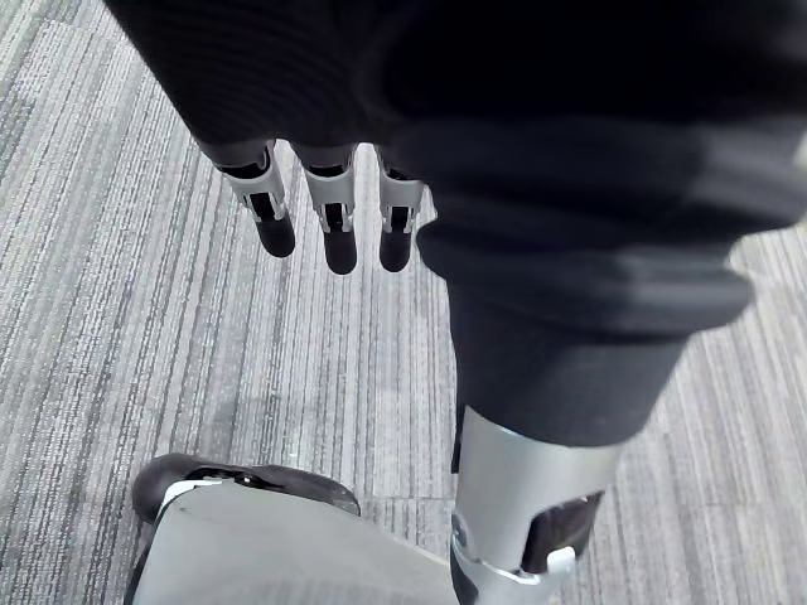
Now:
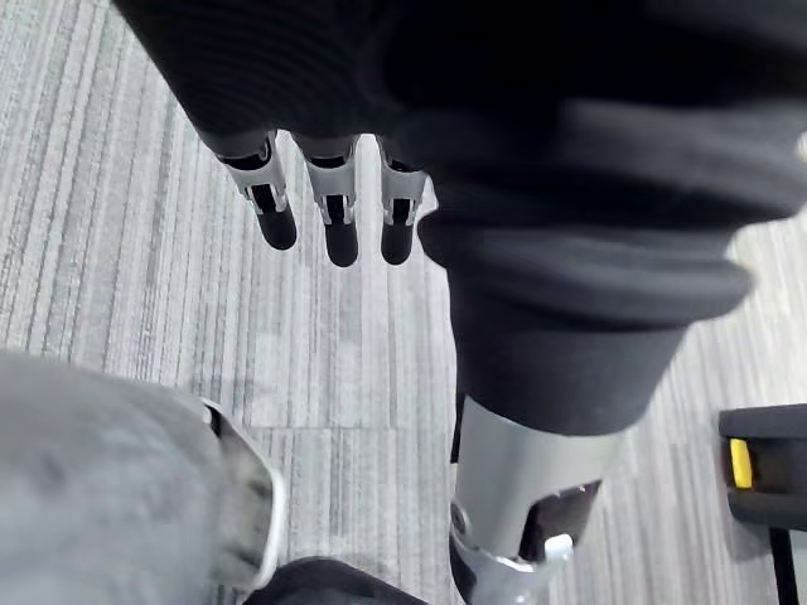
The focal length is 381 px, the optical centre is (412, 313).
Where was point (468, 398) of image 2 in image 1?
on the gripper
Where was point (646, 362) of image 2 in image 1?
on the gripper
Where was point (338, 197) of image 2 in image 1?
on the gripper
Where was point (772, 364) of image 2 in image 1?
out of view
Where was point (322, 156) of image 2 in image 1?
on the gripper
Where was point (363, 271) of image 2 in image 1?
hidden
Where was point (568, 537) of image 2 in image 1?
on the gripper
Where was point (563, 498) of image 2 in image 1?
on the gripper
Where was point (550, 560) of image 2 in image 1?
on the gripper
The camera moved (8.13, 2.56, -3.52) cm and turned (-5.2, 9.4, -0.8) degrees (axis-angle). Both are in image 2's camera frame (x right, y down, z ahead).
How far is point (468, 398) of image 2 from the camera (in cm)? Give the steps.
Same point in image 1: it moves with the camera, so can't triangulate
Depth ≈ 8.1 cm
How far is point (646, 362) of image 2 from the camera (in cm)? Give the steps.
Same point in image 1: it moves with the camera, so can't triangulate
Depth ≈ 6.7 cm
